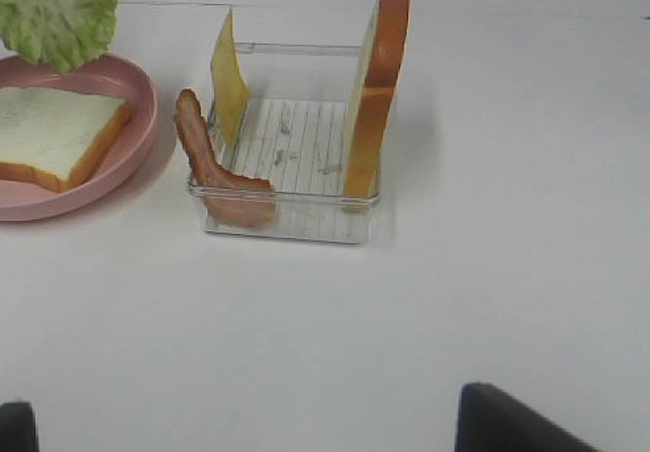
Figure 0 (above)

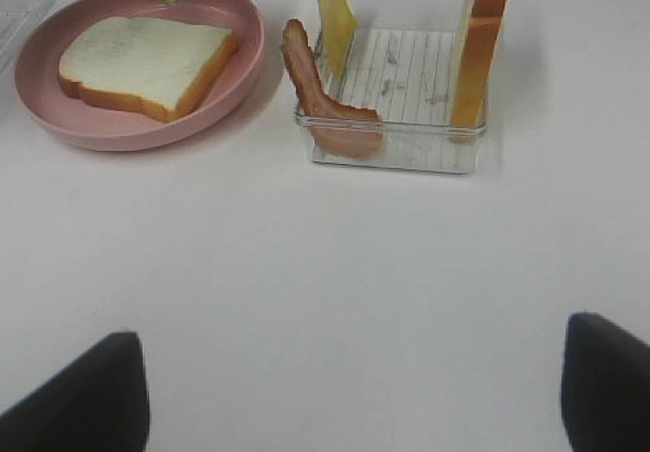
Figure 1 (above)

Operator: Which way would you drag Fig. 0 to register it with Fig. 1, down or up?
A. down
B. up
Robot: B
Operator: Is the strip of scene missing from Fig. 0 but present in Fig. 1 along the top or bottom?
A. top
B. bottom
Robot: B
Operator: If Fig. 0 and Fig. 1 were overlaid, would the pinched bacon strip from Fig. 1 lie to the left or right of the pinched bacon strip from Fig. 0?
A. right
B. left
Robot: A
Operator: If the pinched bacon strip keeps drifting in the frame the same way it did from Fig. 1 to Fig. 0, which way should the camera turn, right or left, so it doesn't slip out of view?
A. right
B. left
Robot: B
